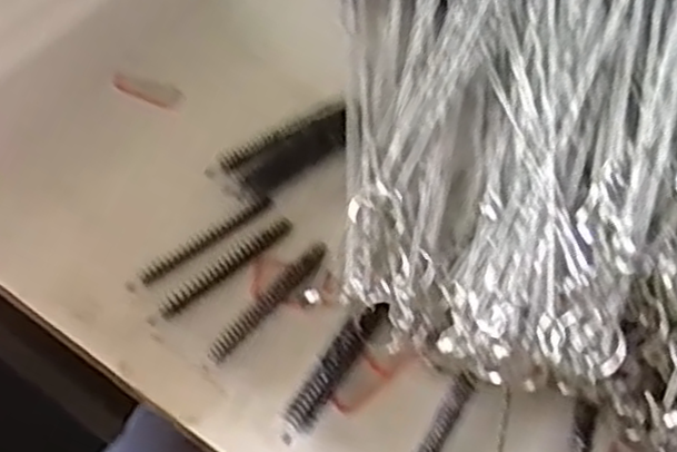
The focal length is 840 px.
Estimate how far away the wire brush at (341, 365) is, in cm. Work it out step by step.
Edges: (380, 303), (283, 440)
Physical span parallel to the image plane ≈ 7.5 cm
Span in the image = sqrt((380 - 283)^2 + (440 - 303)^2) = 168 px
Depth = focal length * physical span / span in the image = 840 * 7.5 / 168 = 37.5 cm
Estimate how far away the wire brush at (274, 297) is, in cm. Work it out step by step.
Edges: (209, 358), (325, 245)
Physical span parallel to the image plane ≈ 7.6 cm
Span in the image = sqrt((325 - 209)^2 + (358 - 245)^2) = 162 px
Depth = focal length * physical span / span in the image = 840 * 7.6 / 162 = 39.4 cm
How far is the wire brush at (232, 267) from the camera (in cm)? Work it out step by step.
Edges: (156, 316), (289, 220)
Physical span parallel to the image plane ≈ 7.9 cm
Span in the image = sqrt((289 - 156)^2 + (316 - 220)^2) = 164 px
Depth = focal length * physical span / span in the image = 840 * 7.9 / 164 = 40.5 cm
